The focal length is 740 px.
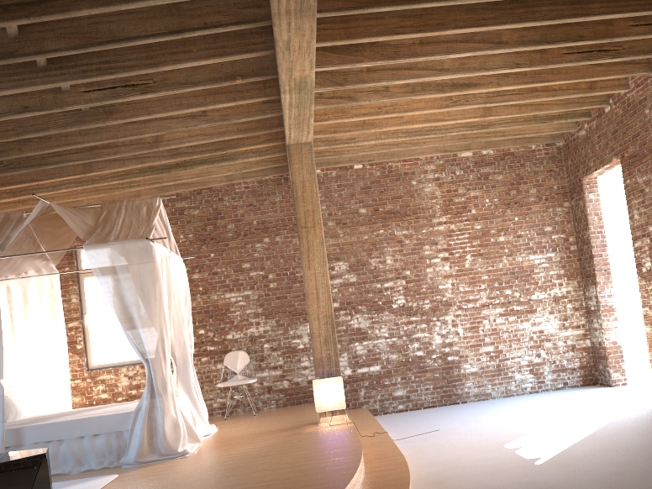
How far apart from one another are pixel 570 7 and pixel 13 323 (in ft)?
23.1

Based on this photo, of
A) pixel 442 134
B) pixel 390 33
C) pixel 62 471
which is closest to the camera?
pixel 390 33

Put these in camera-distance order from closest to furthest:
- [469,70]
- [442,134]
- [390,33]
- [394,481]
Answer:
[394,481], [390,33], [469,70], [442,134]

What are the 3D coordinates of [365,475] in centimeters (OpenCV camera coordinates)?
(31, 181, 569)

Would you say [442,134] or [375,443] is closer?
[375,443]

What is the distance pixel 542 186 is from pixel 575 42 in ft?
14.2

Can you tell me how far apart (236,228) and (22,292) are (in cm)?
308

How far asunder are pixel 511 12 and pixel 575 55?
154 cm

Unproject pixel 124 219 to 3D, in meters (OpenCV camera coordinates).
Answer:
(-2.08, -0.25, 7.86)

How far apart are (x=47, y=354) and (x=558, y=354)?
7.00 metres

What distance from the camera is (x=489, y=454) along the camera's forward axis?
6.56 m

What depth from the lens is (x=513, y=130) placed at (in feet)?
34.5

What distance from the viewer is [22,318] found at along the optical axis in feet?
29.5

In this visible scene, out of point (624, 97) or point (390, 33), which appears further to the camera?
point (624, 97)

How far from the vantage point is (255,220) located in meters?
10.9

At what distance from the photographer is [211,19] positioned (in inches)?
224

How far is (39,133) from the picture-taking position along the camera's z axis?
735cm

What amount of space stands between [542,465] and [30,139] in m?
5.98

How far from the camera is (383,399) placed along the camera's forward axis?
10637 mm

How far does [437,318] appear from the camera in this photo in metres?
10.8

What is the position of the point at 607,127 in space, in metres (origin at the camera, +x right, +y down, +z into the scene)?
(3.64, -1.52, 9.51)

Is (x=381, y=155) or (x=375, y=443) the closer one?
(x=375, y=443)

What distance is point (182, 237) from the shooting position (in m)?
10.9
